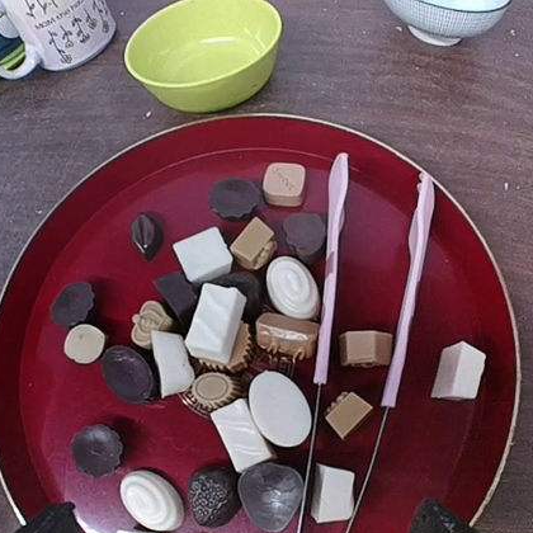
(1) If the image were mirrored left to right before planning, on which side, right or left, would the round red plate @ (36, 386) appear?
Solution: right
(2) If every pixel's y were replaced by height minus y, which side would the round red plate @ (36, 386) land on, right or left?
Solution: left
